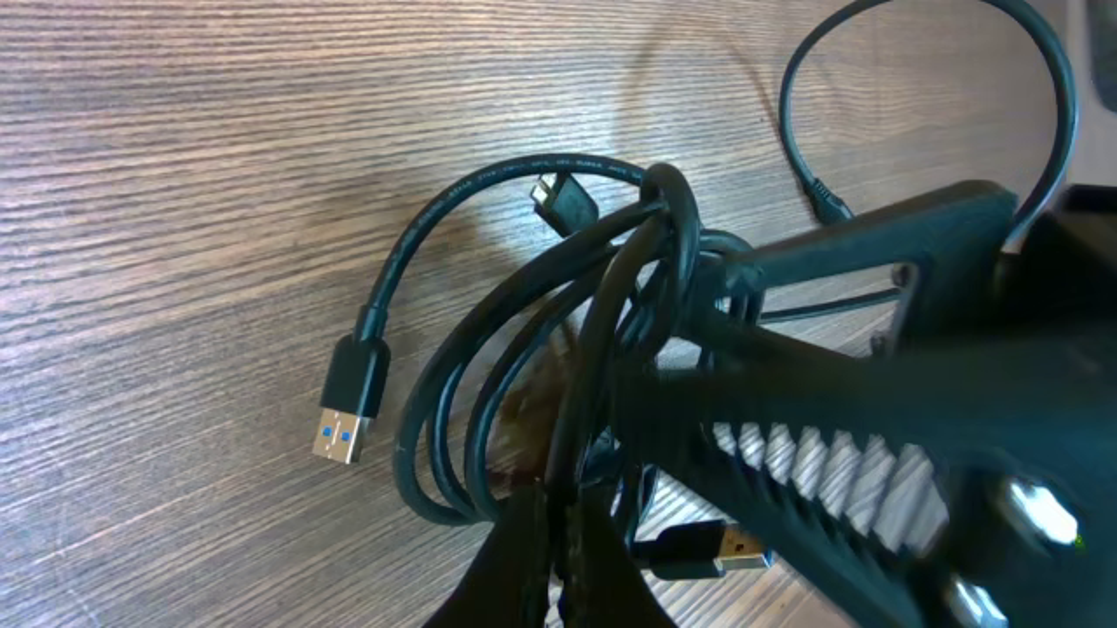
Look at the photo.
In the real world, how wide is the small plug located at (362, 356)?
1.6 centimeters
